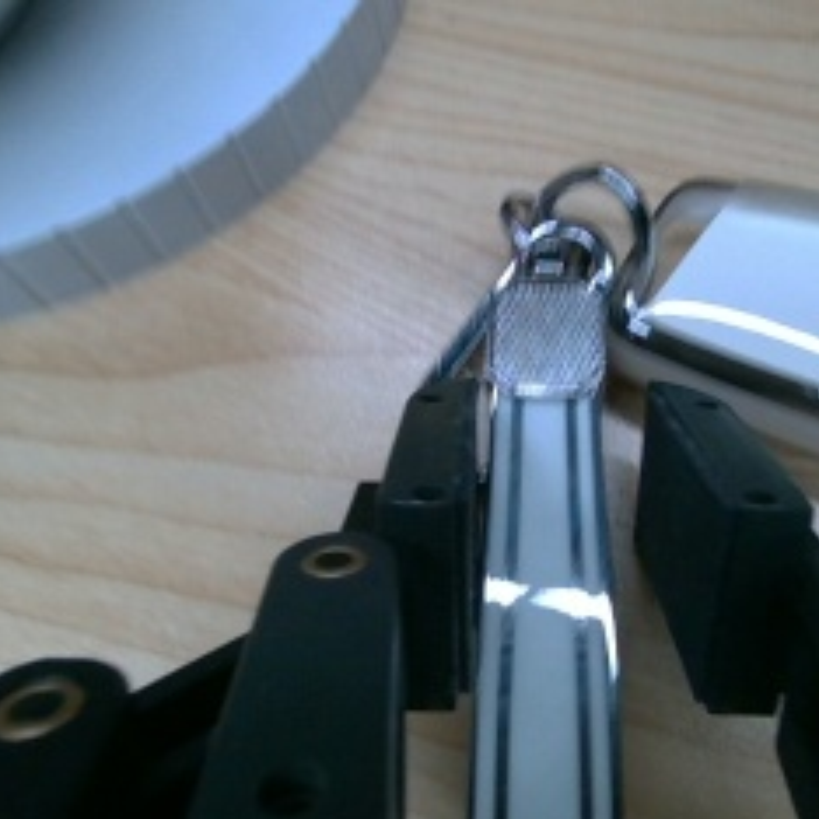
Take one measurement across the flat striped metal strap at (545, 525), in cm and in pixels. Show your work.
Real size ≈ 1.3 cm
Edge pixels: (488, 525), (607, 525)
Size in the image = 607 - 488 = 119 px
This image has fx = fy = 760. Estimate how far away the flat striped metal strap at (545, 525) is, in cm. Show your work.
Depth = focal length × real size / size in the image = 760 × 1.3 / 119 = 8.3 cm
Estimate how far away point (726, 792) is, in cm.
9.8
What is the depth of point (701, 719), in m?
0.10
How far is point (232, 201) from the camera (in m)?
0.13
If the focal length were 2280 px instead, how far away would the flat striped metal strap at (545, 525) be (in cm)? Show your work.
Depth = focal length × real size / size in the image = 2280 × 1.3 / 119 = 24.9 cm
